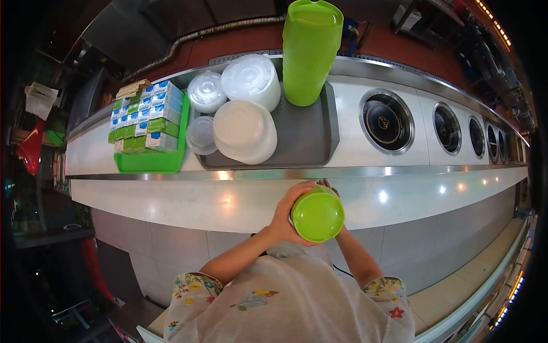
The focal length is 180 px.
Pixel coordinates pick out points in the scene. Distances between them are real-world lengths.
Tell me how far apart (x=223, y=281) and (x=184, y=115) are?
19.59 inches

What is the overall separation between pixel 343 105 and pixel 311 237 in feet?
1.326

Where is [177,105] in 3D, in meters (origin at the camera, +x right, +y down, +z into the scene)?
(-0.320, -0.214, 0.484)

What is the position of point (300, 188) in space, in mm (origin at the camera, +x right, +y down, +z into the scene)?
(47, 32, 318)

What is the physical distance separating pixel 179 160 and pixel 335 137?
0.477 metres

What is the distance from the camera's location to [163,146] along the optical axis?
1.417 ft

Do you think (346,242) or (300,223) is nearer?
(300,223)

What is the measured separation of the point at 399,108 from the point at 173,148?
2.597 feet

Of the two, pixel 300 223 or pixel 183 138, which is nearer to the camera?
pixel 300 223

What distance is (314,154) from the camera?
1.579 feet

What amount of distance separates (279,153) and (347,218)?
341mm

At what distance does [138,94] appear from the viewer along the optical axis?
43.0 centimetres

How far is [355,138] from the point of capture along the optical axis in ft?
1.590

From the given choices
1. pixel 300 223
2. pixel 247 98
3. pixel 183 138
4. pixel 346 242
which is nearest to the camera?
pixel 300 223

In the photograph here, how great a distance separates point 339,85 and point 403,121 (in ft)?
0.943

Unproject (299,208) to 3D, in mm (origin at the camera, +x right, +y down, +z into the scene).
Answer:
(42, 64, 299)

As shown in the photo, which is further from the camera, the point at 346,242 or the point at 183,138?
the point at 183,138

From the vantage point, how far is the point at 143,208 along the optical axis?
0.689 meters

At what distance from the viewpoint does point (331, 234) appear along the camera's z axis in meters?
0.289

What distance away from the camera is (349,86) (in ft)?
1.600

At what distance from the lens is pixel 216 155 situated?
1.674 feet

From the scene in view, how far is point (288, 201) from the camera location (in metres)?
0.327

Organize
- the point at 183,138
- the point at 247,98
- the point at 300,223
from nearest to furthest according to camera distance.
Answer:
the point at 300,223, the point at 247,98, the point at 183,138
